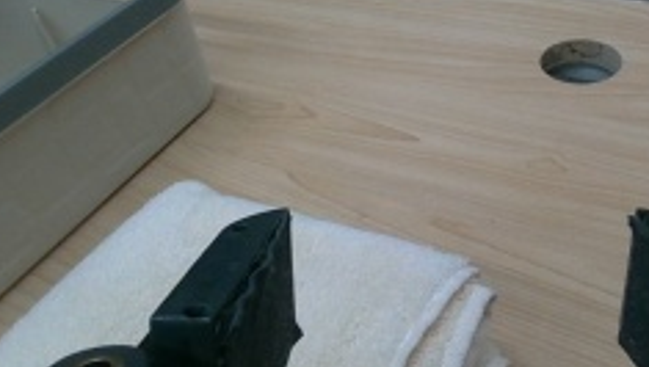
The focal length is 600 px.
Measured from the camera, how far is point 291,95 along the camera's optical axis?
1.305 ft

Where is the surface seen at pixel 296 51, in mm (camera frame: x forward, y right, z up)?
(438, -18, 94)

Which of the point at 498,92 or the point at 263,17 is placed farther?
the point at 263,17

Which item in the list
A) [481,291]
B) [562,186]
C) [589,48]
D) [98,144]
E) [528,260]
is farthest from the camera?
[589,48]

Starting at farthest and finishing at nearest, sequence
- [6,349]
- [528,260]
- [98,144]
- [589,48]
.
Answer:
1. [589,48]
2. [98,144]
3. [528,260]
4. [6,349]

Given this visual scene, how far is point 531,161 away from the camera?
304mm

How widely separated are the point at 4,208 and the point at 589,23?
0.357 m

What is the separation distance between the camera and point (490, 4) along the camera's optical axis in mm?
432

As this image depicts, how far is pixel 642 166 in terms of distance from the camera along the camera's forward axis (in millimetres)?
283

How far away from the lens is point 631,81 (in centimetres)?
33.4

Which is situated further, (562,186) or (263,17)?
(263,17)

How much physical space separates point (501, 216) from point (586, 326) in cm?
7.1

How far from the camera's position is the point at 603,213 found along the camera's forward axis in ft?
0.877

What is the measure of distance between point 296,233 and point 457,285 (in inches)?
2.58

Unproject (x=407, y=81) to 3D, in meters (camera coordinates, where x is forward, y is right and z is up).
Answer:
(0.381, 0.054, 0.065)

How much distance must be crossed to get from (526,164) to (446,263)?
12.0 cm

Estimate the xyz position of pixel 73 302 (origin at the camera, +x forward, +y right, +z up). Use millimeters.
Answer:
(227, -89, -43)

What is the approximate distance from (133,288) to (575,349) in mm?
169

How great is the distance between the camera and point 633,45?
35.9cm

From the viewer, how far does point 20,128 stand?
29.8 centimetres

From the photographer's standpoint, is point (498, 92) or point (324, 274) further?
point (498, 92)

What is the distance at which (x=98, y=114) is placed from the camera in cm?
33.3

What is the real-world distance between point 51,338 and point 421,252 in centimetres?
13.2
